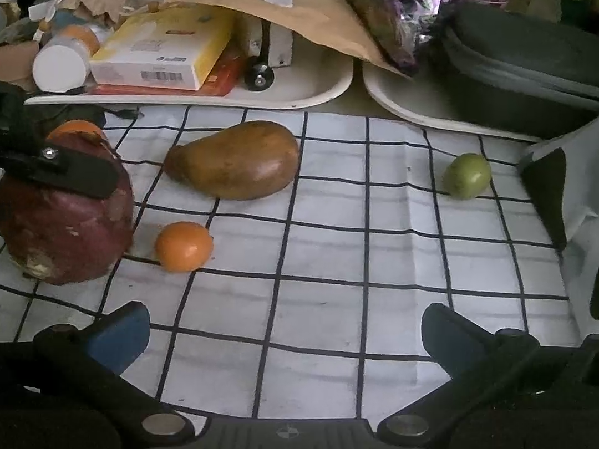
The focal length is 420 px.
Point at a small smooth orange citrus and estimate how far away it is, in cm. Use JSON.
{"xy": [184, 245], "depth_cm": 21.2}
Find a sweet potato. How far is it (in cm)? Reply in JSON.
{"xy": [65, 230], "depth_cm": 17.1}
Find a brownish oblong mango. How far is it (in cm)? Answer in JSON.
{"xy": [236, 159], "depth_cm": 24.0}
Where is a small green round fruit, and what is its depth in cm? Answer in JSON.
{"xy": [467, 174], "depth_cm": 24.5}
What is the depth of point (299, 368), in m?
0.186
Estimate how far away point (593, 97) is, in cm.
23.3
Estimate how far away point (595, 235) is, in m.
0.203
